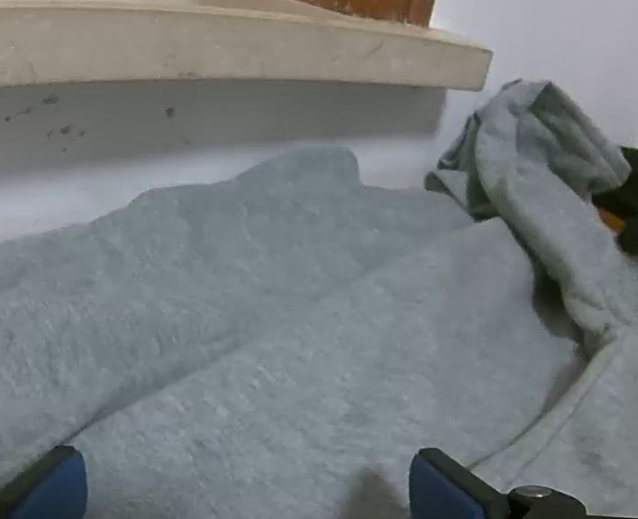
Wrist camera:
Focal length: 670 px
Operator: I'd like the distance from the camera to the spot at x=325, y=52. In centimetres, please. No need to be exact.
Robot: The depth is 29 centimetres.
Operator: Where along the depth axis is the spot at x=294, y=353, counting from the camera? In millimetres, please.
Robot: That's 216 millimetres.
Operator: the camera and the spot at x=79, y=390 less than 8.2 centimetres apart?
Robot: No
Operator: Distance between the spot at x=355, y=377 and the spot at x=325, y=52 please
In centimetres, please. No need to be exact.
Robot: I'd say 14 centimetres.
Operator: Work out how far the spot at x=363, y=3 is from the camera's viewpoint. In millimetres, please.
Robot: It's roughly 327 millimetres from the lens.
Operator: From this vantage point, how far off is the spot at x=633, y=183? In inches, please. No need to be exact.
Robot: Its depth is about 25 inches.
